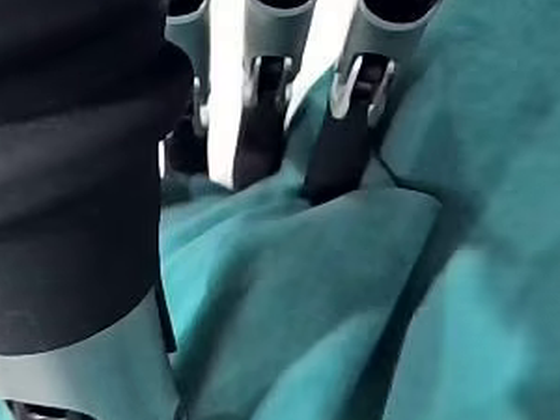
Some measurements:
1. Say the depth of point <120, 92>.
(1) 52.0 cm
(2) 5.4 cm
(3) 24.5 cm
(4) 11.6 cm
2
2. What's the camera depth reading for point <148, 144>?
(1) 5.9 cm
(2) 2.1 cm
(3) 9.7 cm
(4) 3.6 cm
1
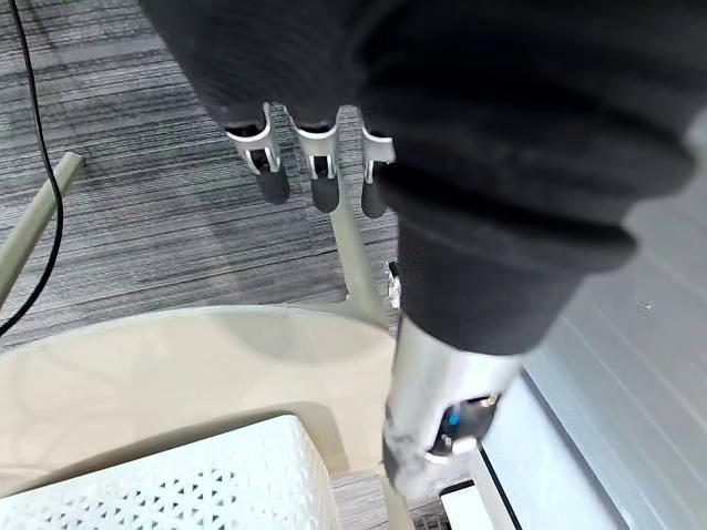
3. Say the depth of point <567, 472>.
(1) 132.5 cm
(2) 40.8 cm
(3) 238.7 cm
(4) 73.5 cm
2
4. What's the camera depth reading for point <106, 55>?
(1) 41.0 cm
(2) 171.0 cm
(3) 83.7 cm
1
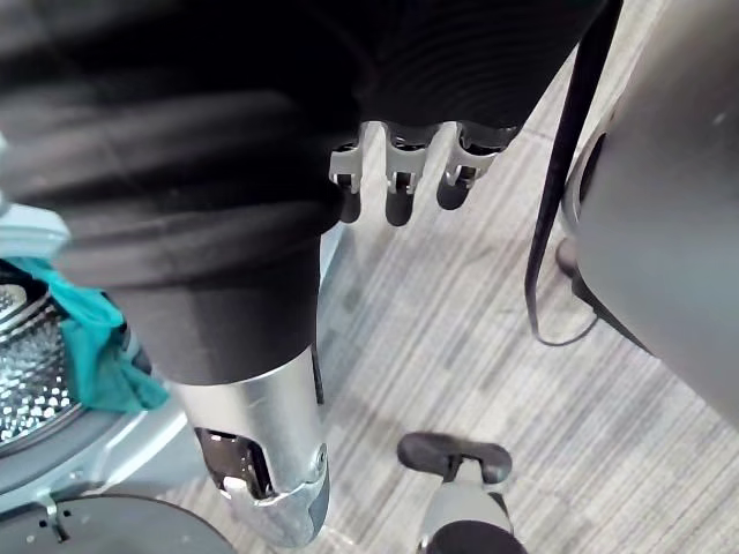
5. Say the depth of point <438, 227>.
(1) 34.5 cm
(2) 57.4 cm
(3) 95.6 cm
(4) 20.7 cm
2
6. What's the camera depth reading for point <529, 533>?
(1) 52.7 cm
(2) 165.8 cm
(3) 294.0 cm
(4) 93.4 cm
1
